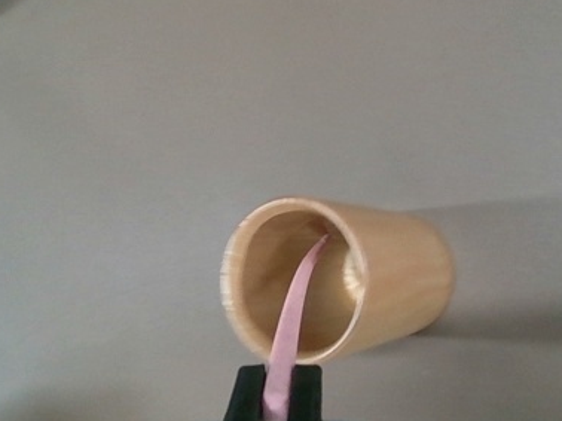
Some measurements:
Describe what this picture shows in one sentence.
A black gripper holds a slender pink tapered object whose tip is over the mouth of a light wooden cup on a plain grey surface.
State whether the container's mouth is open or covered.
The container's mouth is open, with no lid on it.
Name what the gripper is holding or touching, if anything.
a slender pink tapered object
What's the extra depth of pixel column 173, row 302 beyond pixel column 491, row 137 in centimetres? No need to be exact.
14
